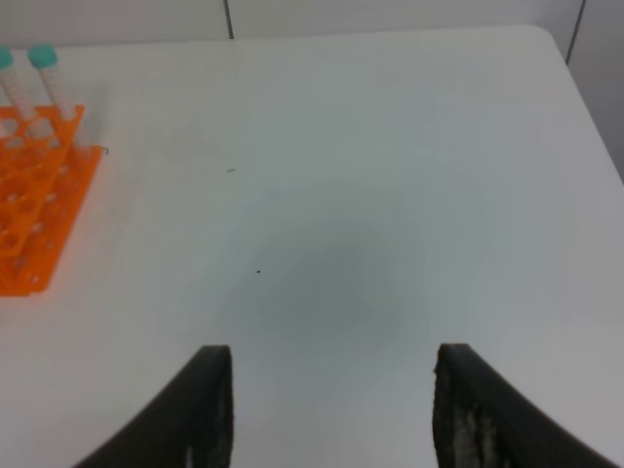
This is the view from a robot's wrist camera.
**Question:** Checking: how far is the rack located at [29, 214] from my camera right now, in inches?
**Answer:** Roughly 17.4 inches from the viewpoint.

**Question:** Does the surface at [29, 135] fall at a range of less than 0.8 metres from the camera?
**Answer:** yes

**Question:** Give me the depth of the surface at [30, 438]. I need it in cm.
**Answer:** Around 38.0 centimetres.

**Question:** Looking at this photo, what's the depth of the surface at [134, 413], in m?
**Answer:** The camera is 0.388 metres from the surface at [134, 413].

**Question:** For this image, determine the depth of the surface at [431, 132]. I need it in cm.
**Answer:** It's about 56.7 centimetres away.

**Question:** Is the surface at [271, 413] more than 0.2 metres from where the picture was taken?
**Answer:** yes

